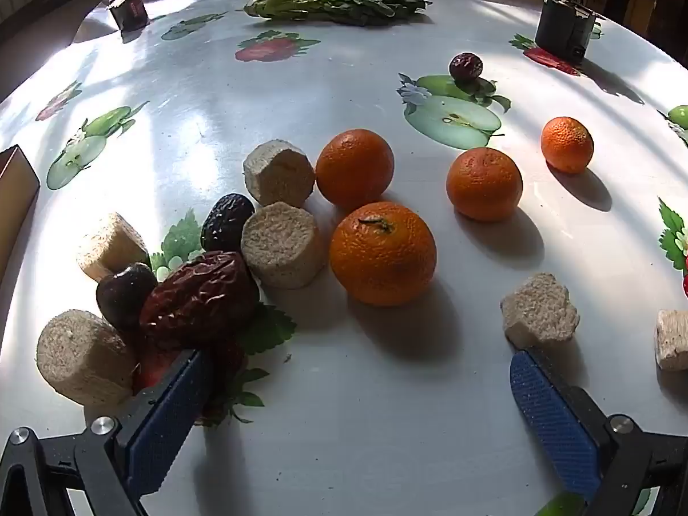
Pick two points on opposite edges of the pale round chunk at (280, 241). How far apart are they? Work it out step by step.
Actual size ≈ 3.2 cm
Edges: (265, 205), (300, 286)
Apparent size = √((300 - 265)² + (286 - 205)²) = 88 px
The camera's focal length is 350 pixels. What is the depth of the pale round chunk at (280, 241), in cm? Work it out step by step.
Distance = focal length × actual size / apparent size = 350 × 3.2 / 88 = 12.7 cm
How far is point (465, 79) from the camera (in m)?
0.22
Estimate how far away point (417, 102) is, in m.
0.20
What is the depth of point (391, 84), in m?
0.22
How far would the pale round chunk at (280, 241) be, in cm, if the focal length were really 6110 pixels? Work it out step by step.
Distance = focal length × actual size / apparent size = 6110 × 3.2 / 88 = 222.2 cm
